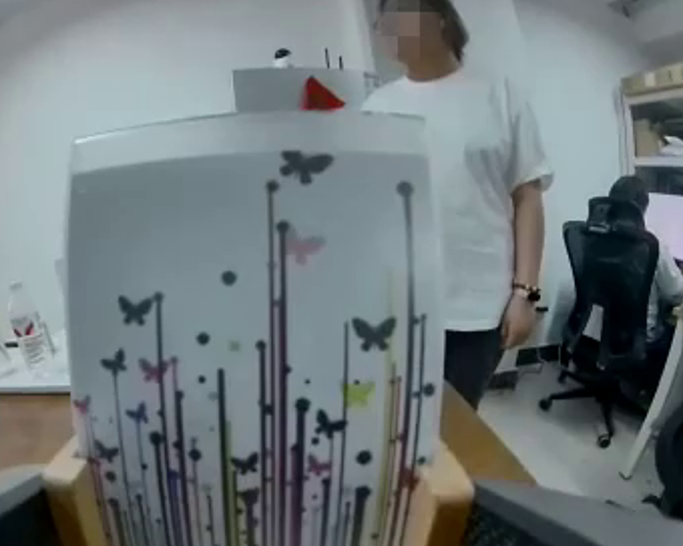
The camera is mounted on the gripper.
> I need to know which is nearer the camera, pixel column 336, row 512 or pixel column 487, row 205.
pixel column 336, row 512
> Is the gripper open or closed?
The gripper's jaws are apart, with a wide patterned object between them.
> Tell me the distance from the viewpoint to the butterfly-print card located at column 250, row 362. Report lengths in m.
0.073
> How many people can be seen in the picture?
Two people.
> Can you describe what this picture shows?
A white panel printed with butterflies and colourful vertical stems fills the front of an office-like room, with a person in a white T-shirt standing behind it and someone else seated in a black chair at the right.
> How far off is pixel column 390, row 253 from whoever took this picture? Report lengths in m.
0.084
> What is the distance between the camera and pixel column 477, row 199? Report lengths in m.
0.742
